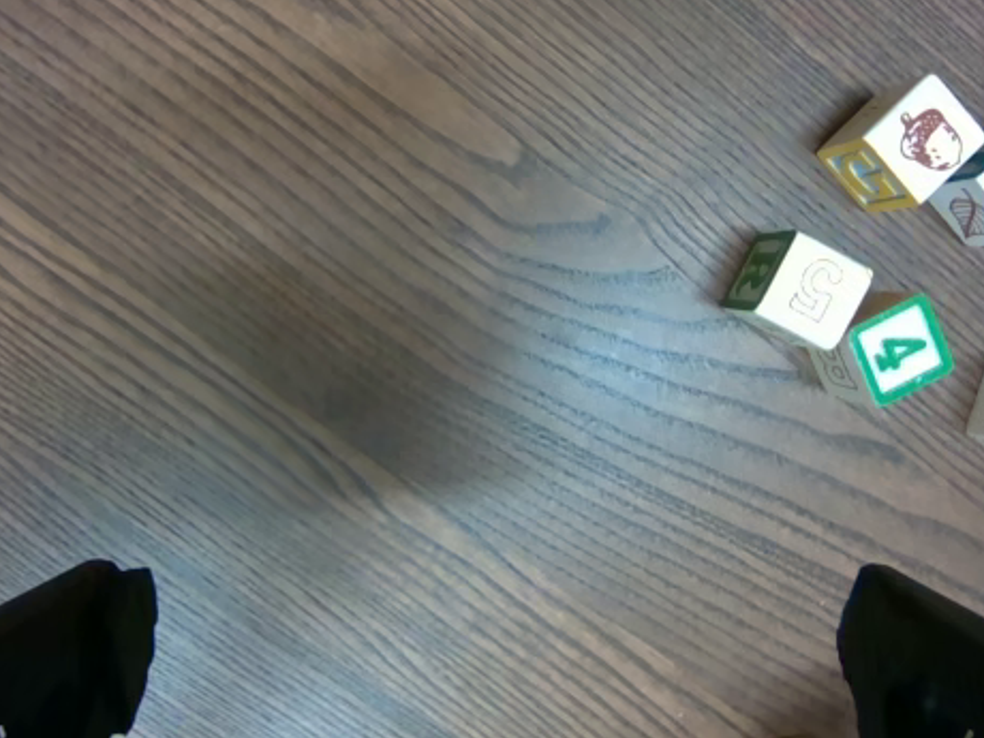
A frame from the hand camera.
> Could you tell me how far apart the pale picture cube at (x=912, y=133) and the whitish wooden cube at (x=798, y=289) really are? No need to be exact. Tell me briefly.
Somewhere around 6 cm.
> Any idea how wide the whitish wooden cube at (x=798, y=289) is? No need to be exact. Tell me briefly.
Looks like 4 cm.
